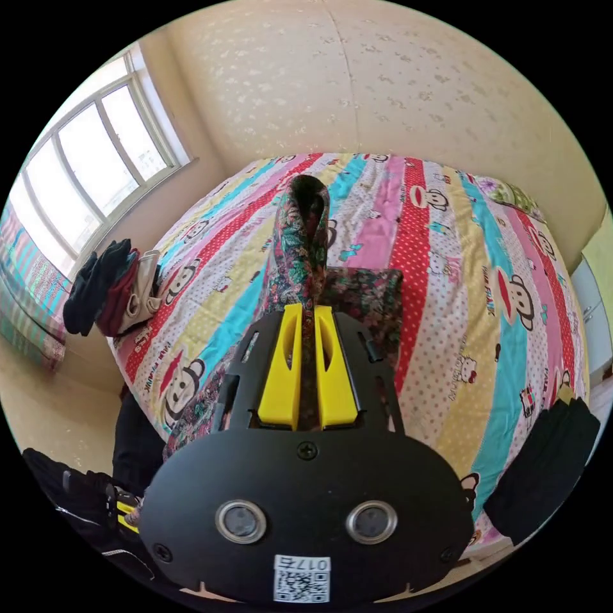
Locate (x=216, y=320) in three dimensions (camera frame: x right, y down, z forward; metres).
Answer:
(-0.246, 0.037, 0.457)

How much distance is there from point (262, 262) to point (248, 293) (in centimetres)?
11.3

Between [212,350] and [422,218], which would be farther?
[422,218]

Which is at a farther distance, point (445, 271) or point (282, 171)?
point (282, 171)

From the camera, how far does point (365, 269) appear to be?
0.41 meters

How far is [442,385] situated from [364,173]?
1.00m

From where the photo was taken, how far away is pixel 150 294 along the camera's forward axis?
56.1cm

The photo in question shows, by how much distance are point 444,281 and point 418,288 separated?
0.08m

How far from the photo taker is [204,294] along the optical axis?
0.52m

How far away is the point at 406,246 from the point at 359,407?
0.53m

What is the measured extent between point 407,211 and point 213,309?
29.75 inches

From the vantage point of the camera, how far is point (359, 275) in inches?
15.71

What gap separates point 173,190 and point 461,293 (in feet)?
6.52

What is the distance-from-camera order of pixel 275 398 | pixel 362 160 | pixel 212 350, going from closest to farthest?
1. pixel 275 398
2. pixel 212 350
3. pixel 362 160

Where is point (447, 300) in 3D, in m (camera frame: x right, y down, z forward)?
(0.332, -0.018, 0.348)

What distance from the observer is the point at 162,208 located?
1103mm

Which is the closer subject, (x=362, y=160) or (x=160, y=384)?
(x=160, y=384)

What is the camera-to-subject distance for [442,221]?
0.50 m

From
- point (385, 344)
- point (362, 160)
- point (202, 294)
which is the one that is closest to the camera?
point (385, 344)

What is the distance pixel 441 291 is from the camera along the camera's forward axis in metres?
0.36

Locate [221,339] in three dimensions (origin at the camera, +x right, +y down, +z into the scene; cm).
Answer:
(-21.6, 8.3, 42.0)

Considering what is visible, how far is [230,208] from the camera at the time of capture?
82.7 cm

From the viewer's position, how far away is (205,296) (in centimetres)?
51.4
